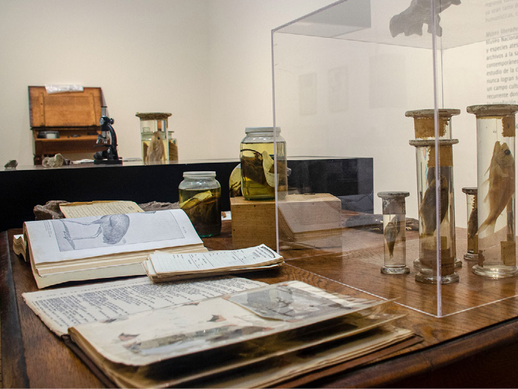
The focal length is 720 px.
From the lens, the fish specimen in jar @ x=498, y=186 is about 1.3 metres away.
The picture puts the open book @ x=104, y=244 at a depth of 1.5 metres.
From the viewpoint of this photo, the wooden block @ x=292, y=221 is 1.6 metres away.
